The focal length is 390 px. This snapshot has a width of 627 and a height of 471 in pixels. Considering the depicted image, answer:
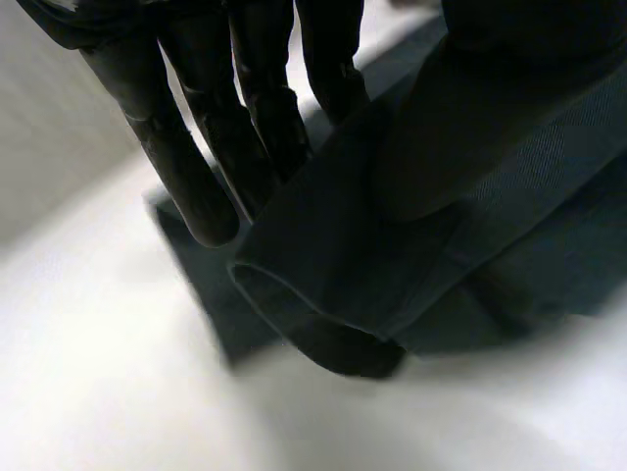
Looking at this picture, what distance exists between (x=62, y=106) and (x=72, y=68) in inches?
2.43

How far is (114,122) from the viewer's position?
66.4cm

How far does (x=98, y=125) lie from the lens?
649 mm

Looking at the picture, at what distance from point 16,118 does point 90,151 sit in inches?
4.20

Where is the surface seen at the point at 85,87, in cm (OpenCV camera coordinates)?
(-37.3, -24.6, 62.2)

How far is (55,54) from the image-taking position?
0.583 m

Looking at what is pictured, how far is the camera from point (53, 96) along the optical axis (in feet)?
1.957

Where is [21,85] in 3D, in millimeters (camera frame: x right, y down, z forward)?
(-436, -227, 567)

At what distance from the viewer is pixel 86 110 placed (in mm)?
632

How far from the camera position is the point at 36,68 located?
1.880ft

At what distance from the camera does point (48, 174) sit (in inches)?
24.38

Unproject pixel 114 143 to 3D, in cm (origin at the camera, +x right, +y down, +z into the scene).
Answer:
(-33.2, -15.8, 63.4)

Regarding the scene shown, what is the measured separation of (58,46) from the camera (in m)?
0.583

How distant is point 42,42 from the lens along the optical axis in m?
0.570
